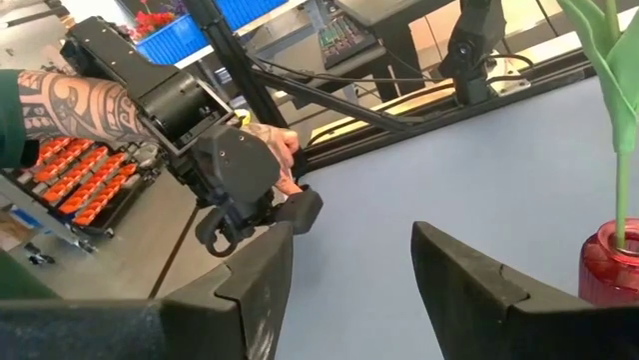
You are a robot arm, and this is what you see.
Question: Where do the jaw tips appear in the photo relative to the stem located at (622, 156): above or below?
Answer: below

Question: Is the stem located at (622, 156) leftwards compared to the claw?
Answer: nope

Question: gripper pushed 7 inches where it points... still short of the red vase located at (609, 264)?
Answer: nope

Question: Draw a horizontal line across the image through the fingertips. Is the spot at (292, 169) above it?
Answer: yep

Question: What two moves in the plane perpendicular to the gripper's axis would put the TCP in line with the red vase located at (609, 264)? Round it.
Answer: right 0.17 metres, down 0.07 metres

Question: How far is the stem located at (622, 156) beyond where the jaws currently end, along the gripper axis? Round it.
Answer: about 0.08 metres

